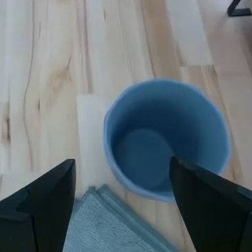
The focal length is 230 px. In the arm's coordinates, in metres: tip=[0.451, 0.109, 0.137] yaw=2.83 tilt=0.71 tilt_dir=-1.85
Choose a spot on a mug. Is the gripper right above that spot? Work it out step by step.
Mug: pixel (168, 141)
Where the gripper would land: (118, 180)
Error right in the image ≈ 0.060 m
Error up in the image ≈ 0.055 m
Image right, in the arm's axes = (cos(yaw), sin(yaw)) = (cos(2.83), sin(2.83)) = (-0.952, 0.307)
Image up, in the arm's axes = (-sin(yaw), cos(yaw)) = (-0.307, -0.952)
Move = error right * image right + error up * image up = 0.060 * (-0.952, 0.307) + 0.055 * (-0.307, -0.952) = (-0.074, -0.034) m
Target = tip + move = (0.451, 0.109) + (-0.074, -0.034) = (0.377, 0.075) m
Length of the move = sqrt((-0.074)^2 + (-0.034)^2) = 0.081 m
Lined up (within 0.02 m)? 0.081 >= 0.02, so no
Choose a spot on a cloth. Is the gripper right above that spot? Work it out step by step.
Cloth: pixel (106, 224)
Where the gripper would land: (118, 180)
Error right in the image ≈ -0.009 m
Error up in the image ≈ -0.029 m
Image right, in the arm's axes = (cos(yaw), sin(yaw)) = (cos(2.83), sin(2.83)) = (-0.952, 0.307)
Image up, in the arm's axes = (-sin(yaw), cos(yaw)) = (-0.307, -0.952)
Move = error right * image right + error up * image up = -0.009 * (-0.952, 0.307) + (-0.029) * (-0.307, -0.952) = (0.017, 0.025) m
Target = tip + move = (0.451, 0.109) + (0.017, 0.025) = (0.468, 0.134) m
Length of the move = sqrt(0.017^2 + 0.025^2) = 0.030 m
Lined up (within 0.02 m)? 0.030 >= 0.02, so no
